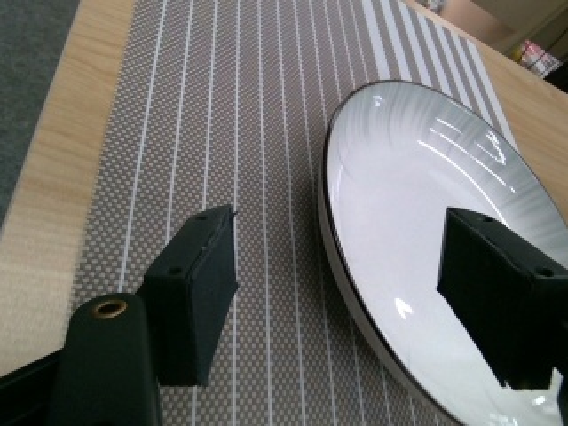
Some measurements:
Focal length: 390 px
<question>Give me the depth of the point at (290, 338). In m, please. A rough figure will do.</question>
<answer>I'd estimate 0.14 metres.</answer>
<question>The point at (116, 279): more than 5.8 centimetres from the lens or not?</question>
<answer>Yes.</answer>
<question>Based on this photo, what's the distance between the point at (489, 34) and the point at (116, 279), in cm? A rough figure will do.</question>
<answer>Approximately 211 centimetres.</answer>
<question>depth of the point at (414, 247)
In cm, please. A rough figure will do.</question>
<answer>Depth: 20 centimetres.</answer>
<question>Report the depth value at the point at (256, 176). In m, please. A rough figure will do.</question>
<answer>About 0.17 metres from the camera.</answer>
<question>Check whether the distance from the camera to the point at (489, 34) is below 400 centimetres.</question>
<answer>Yes.</answer>
